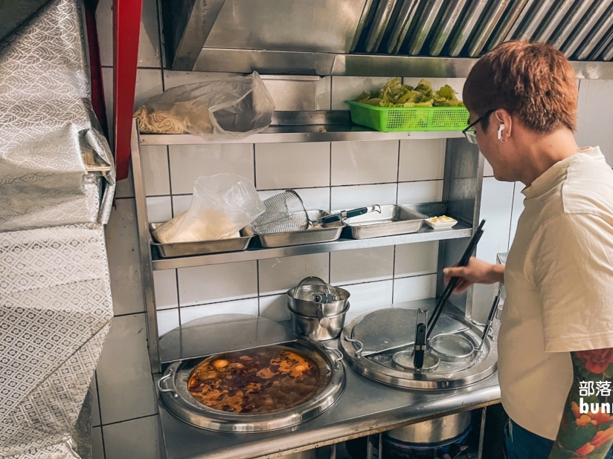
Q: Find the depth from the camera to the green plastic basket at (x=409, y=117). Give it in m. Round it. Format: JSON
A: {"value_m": 2.0}
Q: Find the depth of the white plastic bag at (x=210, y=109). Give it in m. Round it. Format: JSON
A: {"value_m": 1.8}
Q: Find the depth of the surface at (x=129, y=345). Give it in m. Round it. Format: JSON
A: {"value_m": 2.1}
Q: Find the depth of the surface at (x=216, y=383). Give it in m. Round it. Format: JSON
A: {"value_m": 1.9}
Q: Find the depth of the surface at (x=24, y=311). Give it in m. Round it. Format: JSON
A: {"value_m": 1.3}
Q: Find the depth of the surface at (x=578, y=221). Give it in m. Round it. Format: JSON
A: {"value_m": 1.3}
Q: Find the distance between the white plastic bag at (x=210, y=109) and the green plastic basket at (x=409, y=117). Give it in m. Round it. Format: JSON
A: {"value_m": 0.5}
